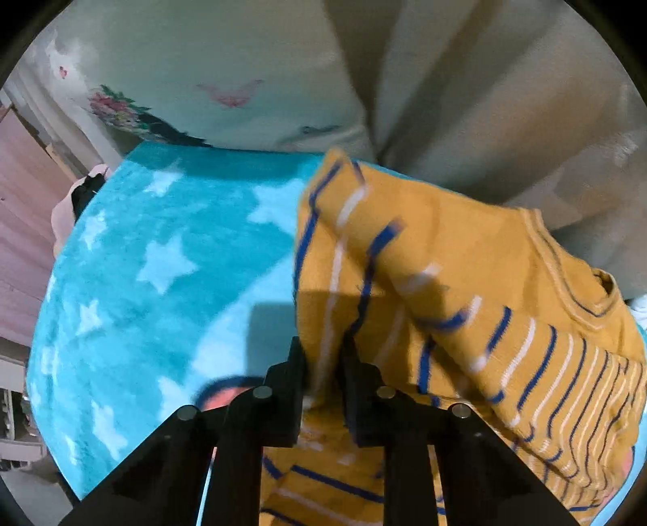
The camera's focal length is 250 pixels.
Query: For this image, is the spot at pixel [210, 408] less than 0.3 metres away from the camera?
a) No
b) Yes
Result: b)
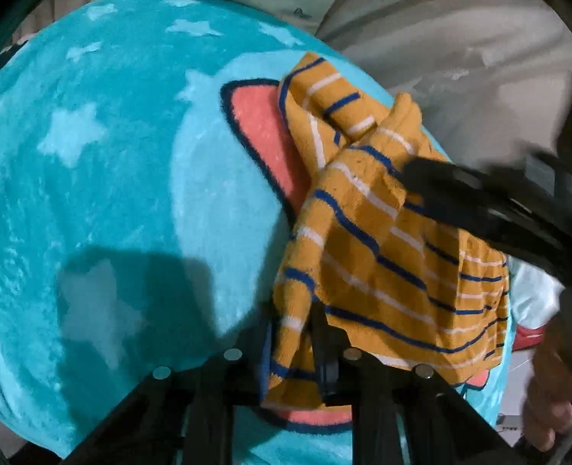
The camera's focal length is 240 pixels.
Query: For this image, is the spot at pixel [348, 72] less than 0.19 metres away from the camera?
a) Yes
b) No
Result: b)
